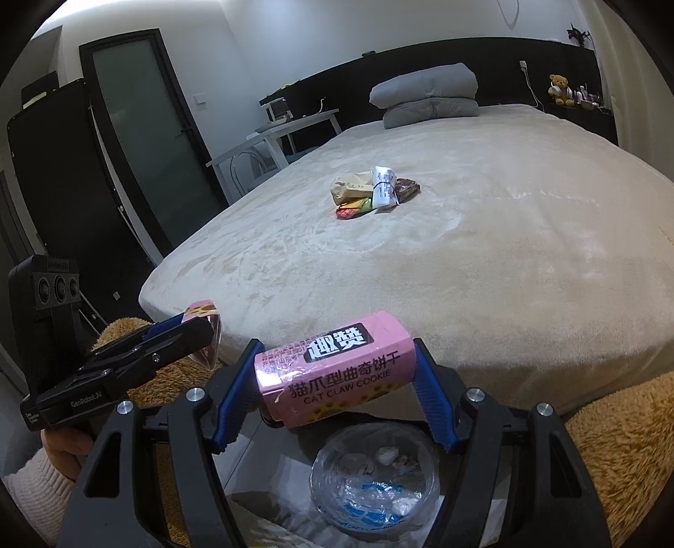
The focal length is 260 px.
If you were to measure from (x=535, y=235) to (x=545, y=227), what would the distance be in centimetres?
2.4

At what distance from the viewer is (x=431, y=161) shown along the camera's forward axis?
529 millimetres

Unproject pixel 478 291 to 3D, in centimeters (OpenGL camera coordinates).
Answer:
(14.2, -1.2, -22.5)

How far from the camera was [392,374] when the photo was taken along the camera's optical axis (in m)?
0.10

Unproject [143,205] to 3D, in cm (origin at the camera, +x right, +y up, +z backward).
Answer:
(-113.5, 44.1, -119.5)

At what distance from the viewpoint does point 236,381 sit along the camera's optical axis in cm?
8.4

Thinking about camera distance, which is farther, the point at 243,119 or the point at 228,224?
the point at 243,119

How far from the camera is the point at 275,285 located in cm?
36.3

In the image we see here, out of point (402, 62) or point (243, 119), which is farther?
point (243, 119)

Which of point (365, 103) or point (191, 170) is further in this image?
point (365, 103)

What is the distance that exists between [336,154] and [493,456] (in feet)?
3.79

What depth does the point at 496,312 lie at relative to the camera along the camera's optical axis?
20.4 cm

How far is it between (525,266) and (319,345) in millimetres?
238

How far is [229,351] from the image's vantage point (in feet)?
1.26

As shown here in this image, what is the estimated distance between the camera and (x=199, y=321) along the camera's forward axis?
0.14 metres

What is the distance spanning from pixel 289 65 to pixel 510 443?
257.6 centimetres

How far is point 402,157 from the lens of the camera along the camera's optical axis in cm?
62.8
